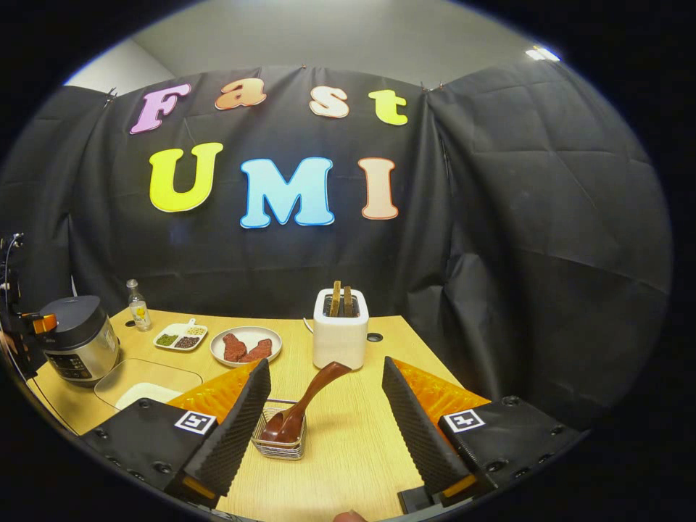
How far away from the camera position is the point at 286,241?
0.895 metres

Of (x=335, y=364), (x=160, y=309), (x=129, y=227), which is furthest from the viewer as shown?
(x=160, y=309)

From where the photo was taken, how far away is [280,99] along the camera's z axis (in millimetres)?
789

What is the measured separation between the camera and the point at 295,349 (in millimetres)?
580

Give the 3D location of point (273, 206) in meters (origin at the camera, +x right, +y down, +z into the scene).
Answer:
(-0.285, -0.244, 0.852)

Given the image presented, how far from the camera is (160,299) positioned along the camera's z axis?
742mm

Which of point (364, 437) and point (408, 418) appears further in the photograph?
point (364, 437)

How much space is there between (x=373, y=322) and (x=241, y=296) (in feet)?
1.764

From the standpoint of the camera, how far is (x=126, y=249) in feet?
2.109

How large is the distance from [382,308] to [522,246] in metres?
0.696

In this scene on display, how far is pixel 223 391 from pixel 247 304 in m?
0.884

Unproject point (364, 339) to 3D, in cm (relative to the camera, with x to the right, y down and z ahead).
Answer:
(3.9, 19.6, 48.7)

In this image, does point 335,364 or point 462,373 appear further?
point 462,373

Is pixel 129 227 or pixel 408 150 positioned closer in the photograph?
pixel 129 227

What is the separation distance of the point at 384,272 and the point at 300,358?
61.9cm

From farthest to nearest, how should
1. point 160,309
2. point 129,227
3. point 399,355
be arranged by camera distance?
point 160,309, point 129,227, point 399,355

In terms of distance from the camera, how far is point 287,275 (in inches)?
36.13

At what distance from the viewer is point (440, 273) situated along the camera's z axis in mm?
1012

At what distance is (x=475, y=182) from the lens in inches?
32.54

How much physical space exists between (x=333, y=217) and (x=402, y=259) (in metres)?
0.381

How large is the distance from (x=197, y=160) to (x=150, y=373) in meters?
0.877

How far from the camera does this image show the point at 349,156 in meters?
0.924

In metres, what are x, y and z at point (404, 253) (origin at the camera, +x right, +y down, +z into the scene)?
(0.259, -0.039, 1.038)
